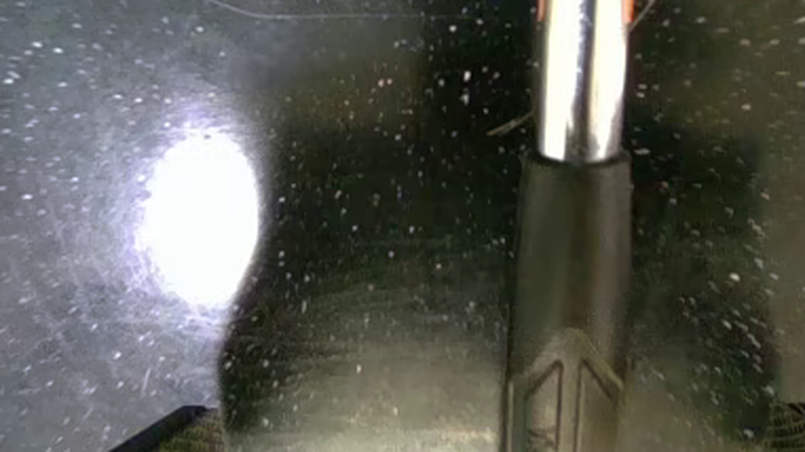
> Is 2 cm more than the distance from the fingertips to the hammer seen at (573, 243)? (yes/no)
no
